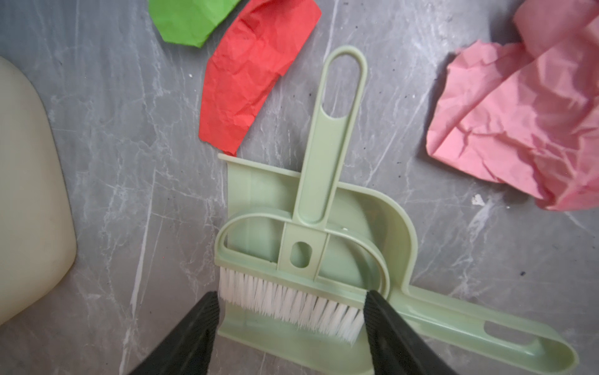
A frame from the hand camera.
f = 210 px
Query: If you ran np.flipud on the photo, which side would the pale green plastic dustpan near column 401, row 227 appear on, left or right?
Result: Right
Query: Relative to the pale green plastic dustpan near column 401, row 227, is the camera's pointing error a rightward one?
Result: No
